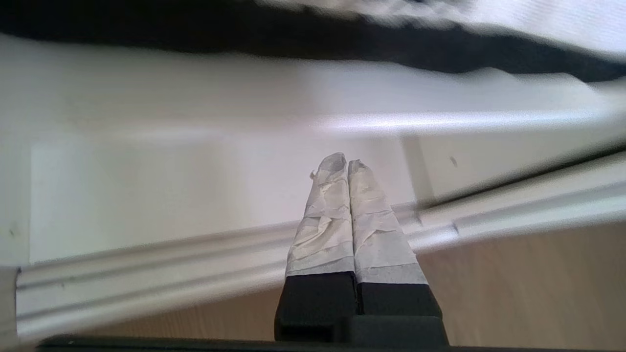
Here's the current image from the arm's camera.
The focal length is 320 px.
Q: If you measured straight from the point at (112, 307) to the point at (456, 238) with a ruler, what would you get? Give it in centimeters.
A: 70.4 cm
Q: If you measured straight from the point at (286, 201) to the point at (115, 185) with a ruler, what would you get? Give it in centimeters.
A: 30.2 cm
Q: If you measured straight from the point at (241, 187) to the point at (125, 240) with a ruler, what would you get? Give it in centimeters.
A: 21.3 cm
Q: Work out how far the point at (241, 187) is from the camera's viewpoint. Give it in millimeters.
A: About 617 mm from the camera.
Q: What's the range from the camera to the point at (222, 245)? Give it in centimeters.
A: Depth: 57.3 cm.
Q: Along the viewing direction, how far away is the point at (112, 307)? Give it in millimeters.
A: Looks like 486 mm.
